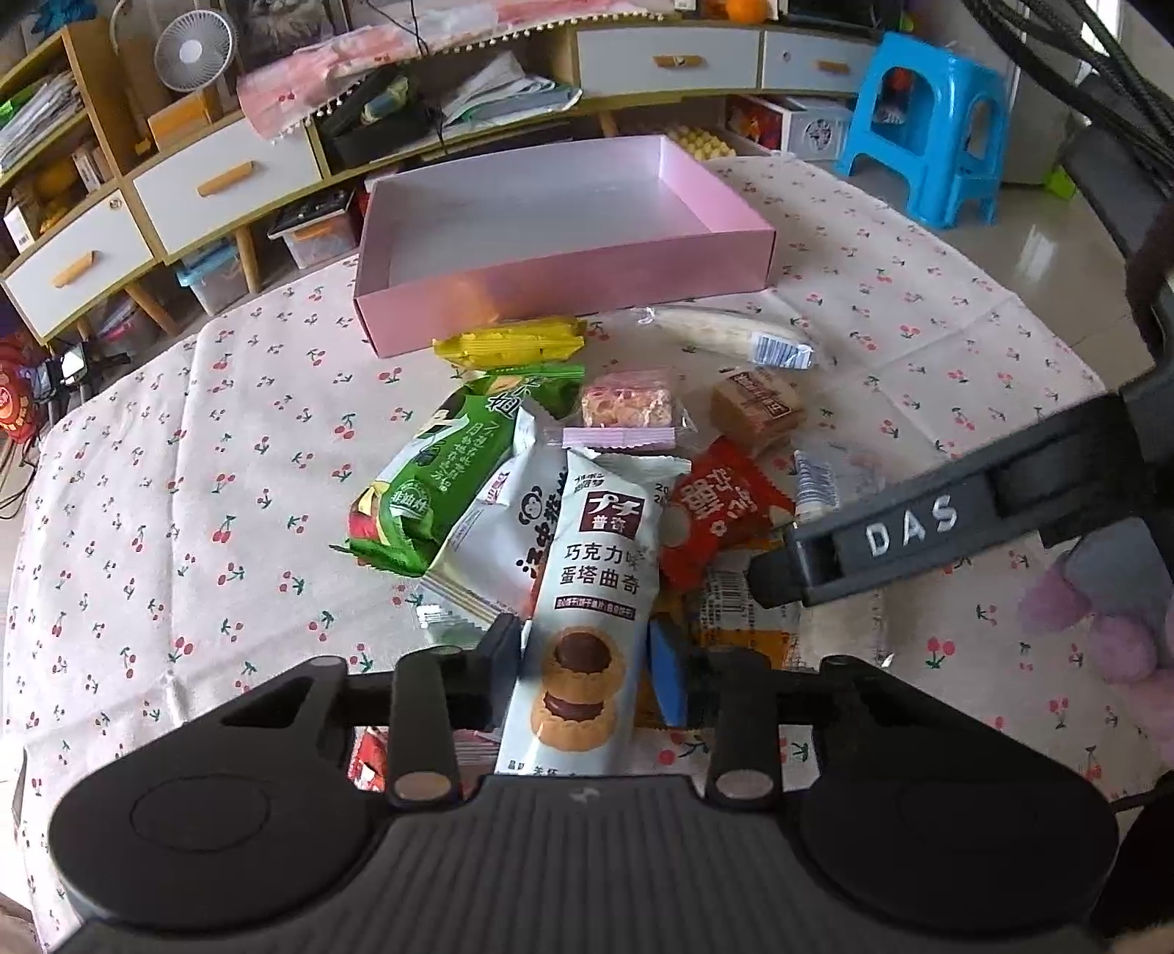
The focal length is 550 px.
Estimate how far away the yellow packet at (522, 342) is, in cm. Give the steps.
Real size ~ 6.5 cm
Opposite edges: (437, 354), (582, 335)
Apparent size = sqrt((582 - 437)**2 + (354 - 335)**2) = 146 px
Distance from the camera = focal length * real size / apparent size = 550 * 6.5 / 146 = 24.5 cm
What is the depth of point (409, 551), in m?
0.18
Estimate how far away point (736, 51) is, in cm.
90.1
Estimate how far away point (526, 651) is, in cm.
14.7
